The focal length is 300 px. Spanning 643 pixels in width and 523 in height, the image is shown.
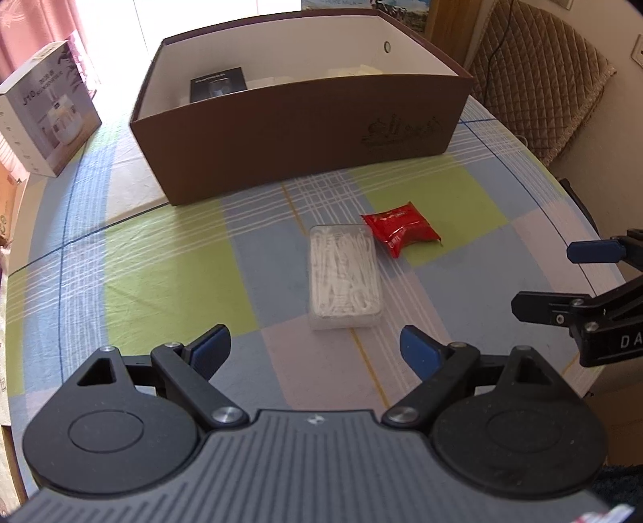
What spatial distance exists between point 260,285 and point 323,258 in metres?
0.062

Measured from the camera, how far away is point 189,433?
51mm

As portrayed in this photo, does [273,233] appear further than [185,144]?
Yes

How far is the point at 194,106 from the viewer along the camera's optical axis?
209mm

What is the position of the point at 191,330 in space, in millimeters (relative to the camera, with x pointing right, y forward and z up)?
(-107, 239, -65)

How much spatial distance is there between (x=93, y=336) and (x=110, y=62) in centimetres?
167.2

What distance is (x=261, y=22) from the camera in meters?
0.343

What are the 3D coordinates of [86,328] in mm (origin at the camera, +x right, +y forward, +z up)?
(-233, 232, -74)

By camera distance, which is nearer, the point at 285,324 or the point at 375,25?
the point at 285,324

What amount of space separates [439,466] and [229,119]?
26.5 cm

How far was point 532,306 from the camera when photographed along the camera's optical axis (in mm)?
137

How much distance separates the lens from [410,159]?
0.345m

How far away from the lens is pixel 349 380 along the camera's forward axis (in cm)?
22.0

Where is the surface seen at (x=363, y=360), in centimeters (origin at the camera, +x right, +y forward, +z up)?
(3.9, 22.8, -8.4)

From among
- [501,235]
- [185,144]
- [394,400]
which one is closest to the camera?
[394,400]

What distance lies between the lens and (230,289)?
0.259m

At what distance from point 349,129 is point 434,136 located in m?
0.115

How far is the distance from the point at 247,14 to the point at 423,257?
1779mm

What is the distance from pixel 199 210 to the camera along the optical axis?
306 mm

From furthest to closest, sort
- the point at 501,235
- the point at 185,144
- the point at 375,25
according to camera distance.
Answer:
the point at 375,25 > the point at 501,235 > the point at 185,144

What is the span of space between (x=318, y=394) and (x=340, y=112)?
247mm

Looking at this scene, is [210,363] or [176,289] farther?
[176,289]

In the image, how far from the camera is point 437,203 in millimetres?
310
